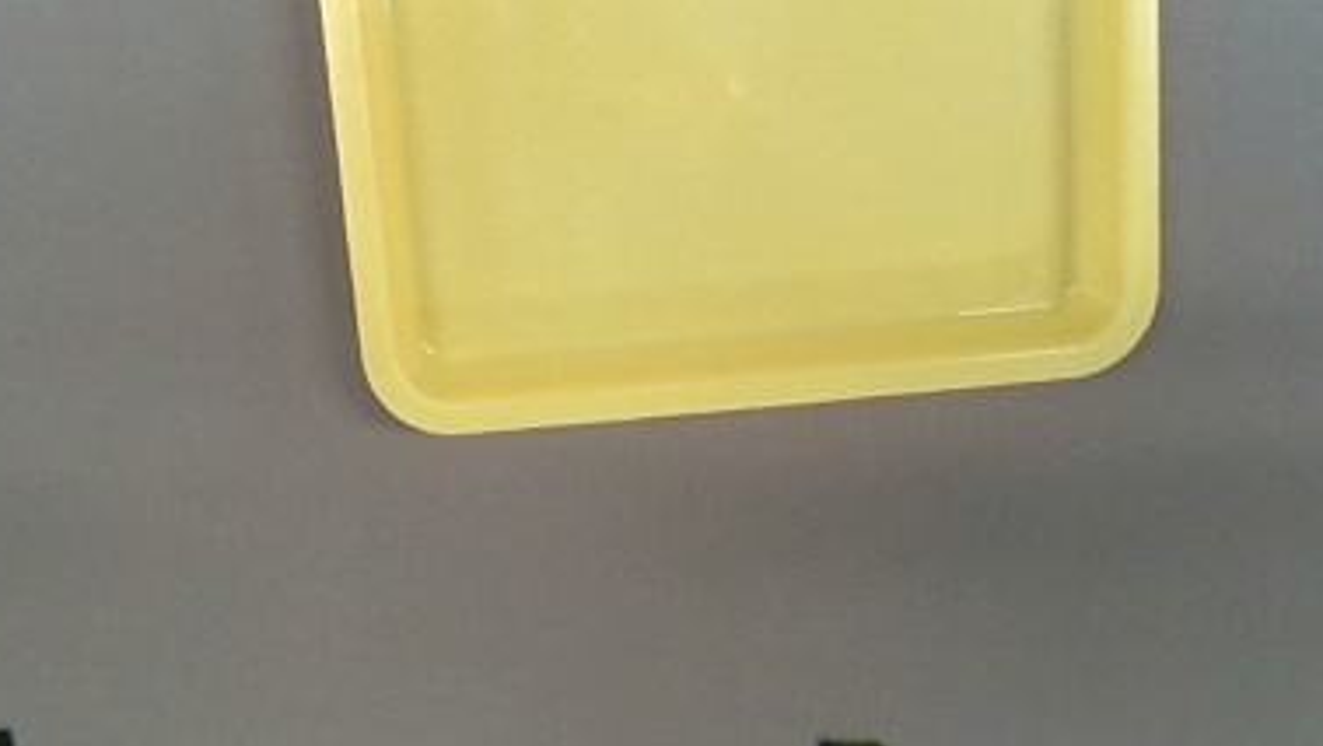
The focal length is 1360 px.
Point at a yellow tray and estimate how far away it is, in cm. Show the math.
Position in the image: (740, 57)
Edge pixels: (332, 114), (1151, 39)
Apparent size = sqrt((1151 - 332)^2 + (114 - 39)^2) = 822 px
True size: about 33.5 cm
Depth = focal length * true size / apparent size = 1360 * 33.5 / 822 = 55.4 cm
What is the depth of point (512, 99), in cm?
57.1
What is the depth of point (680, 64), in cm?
56.8
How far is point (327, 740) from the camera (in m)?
0.623
